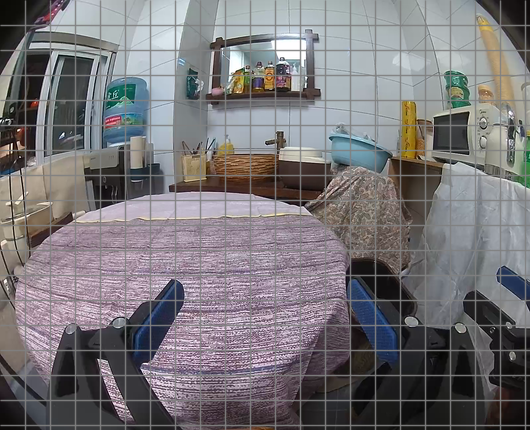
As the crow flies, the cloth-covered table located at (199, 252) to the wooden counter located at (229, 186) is 64 centimetres.
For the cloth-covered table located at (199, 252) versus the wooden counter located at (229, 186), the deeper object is the wooden counter.
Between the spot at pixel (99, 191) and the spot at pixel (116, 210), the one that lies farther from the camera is the spot at pixel (99, 191).
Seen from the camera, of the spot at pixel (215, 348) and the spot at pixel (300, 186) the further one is the spot at pixel (300, 186).
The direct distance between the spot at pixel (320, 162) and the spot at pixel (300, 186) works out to 14 centimetres.
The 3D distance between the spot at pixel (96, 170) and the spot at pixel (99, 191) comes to 12 centimetres.
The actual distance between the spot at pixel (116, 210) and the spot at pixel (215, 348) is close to 62 centimetres.
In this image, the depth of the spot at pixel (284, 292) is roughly 26 centimetres.
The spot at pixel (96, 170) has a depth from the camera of 83 centimetres.
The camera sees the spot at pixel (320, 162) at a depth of 81 centimetres.
